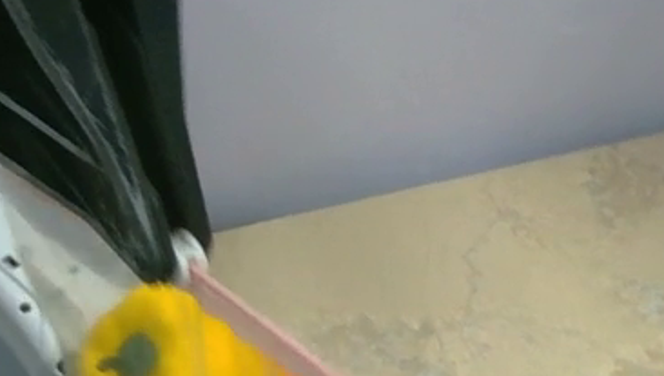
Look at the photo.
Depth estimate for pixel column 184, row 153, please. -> Approx. 23.2 cm
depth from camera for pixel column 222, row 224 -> Approx. 79.6 cm
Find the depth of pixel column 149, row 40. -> Approx. 22.3 cm
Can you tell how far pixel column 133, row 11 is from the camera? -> Approx. 22.0 cm
